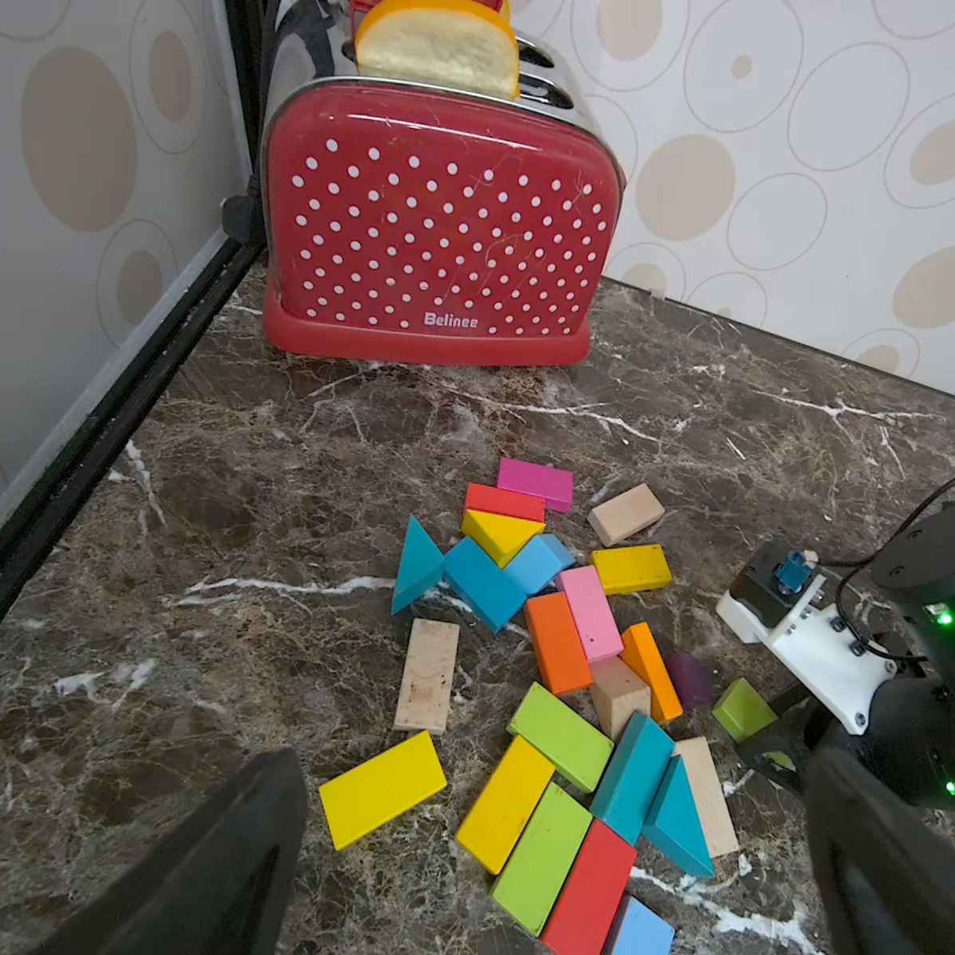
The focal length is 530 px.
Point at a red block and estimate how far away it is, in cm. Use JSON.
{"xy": [583, 913], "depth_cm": 27.9}
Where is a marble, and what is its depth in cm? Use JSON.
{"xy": [201, 638], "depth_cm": 31.1}
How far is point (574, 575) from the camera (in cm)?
38.4
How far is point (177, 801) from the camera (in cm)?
27.0
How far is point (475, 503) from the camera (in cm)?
39.3
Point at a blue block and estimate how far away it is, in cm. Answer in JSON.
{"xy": [637, 767], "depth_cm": 31.8}
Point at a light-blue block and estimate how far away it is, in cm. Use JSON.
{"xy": [674, 827], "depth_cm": 30.0}
